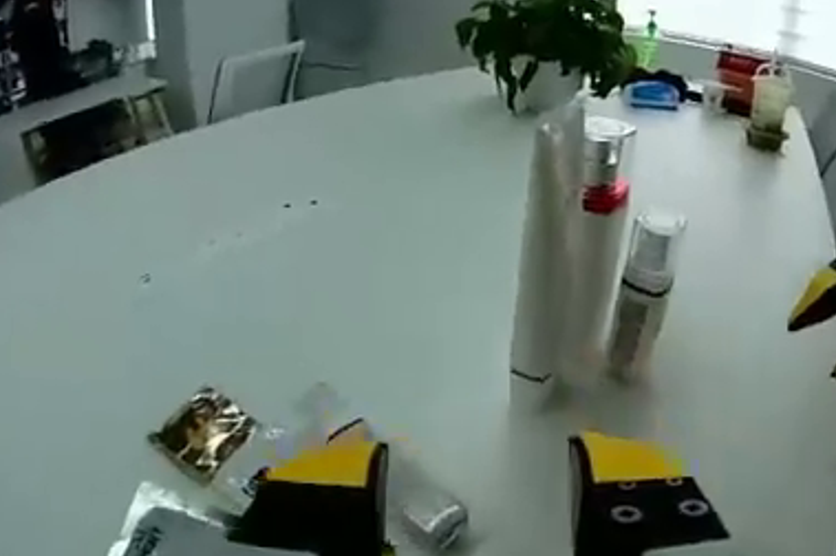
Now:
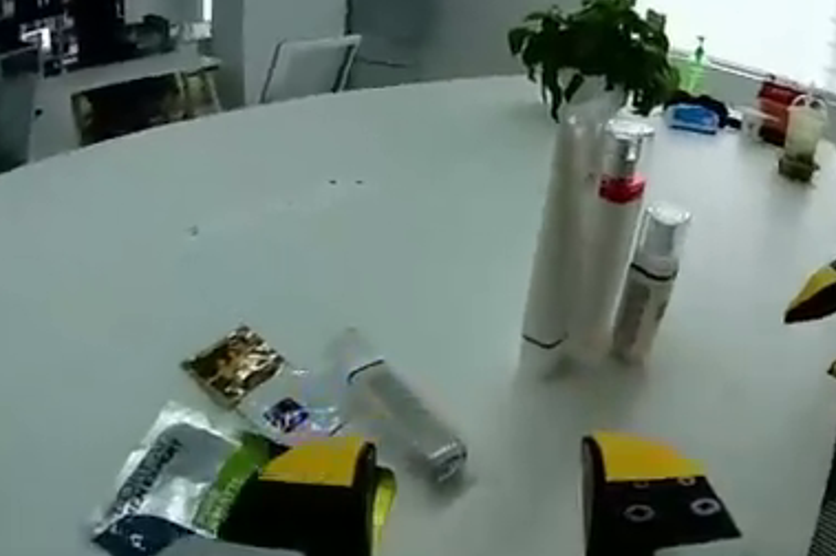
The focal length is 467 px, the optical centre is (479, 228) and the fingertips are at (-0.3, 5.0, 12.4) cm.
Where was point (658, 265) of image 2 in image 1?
[653, 281]
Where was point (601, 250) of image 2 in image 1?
[588, 264]
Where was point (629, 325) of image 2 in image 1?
[626, 344]
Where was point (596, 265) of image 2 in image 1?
[584, 281]
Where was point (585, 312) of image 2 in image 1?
[576, 330]
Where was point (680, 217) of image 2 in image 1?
[673, 224]
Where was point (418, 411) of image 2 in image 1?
[408, 470]
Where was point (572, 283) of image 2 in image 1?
[560, 303]
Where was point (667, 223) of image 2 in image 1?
[660, 234]
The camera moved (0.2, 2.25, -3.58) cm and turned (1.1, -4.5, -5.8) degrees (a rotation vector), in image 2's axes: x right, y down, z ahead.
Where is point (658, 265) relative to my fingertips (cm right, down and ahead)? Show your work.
Match in image 1: (653, 281)
Lens distortion: small
Without the rotation = (653, 281) rotated by (-1.1, 4.5, 5.8) degrees = (690, 312)
Parallax in y = 312 - 265 = 47 px
Pixels from centre = 312 - 228 = 84 px
Depth = (focal length * move down - pixels from centre * move ahead) / parallax = (467 * 2.25 - 84 * (-3.58)) / 47 = (1050.75 - (-300.72)) / 47 = 1351.47 / 47 = 28.8 cm
Right of the camera ≈ 11.6 cm
Down from the camera ≈ 2.4 cm
From the fingertips = (right, down, depth) - fingertips = (11.6, 2.4, 28.8) - (-0.3, 5.0, 12.4) = (11.9, -2.6, 16.4) cm
Between the fingers? no
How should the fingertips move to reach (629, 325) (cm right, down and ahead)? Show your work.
Match in image 1: (626, 344)
Lens distortion: small
Without the rotation = (626, 344) rotated by (-1.1, 4.5, 5.8) degrees = (655, 374)
Parallax in y = 374 - 325 = 49 px
Pixels from centre = 374 - 228 = 146 px
Depth = (focal length * move down - pixels from centre * move ahead) / parallax = (467 * 2.25 - 146 * (-3.58)) / 49 = (1050.75 - (-522.68)) / 49 = 1573.43 / 49 = 32.1 cm
Right of the camera ≈ 10.8 cm
Down from the camera ≈ 7.0 cm
From the fingertips = (right, down, depth) - fingertips = (10.8, 7.0, 32.1) - (-0.3, 5.0, 12.4) = (11.1, 2.0, 19.7) cm
Between the fingers? no
